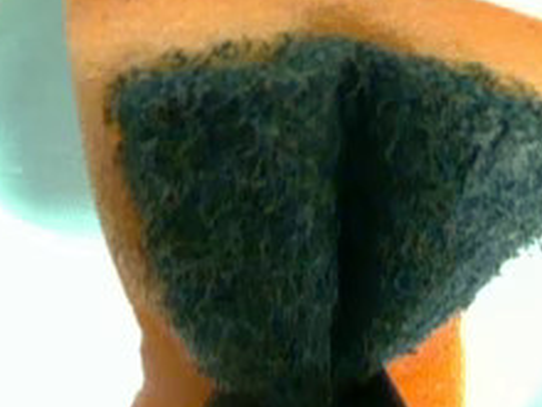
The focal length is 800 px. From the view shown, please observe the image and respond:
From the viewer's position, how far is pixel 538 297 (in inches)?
9.36

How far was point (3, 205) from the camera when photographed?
0.17 meters

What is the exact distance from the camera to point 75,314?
178 millimetres

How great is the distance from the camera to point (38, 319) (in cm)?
17.5

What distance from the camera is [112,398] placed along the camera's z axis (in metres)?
0.18

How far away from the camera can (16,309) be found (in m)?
0.17

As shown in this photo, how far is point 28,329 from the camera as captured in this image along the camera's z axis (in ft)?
0.57

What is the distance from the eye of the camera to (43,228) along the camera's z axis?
0.17m

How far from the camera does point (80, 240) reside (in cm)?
17.7
